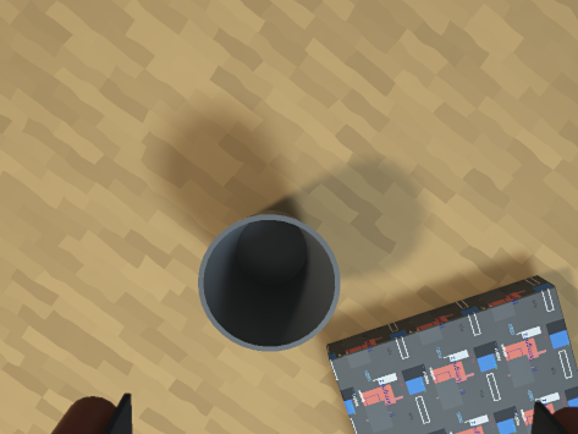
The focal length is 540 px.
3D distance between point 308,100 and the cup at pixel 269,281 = 0.127 m
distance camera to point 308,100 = 0.365 m
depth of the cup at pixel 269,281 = 0.383 m
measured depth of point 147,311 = 0.390 m
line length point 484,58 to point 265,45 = 0.145 m
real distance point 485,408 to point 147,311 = 0.246 m
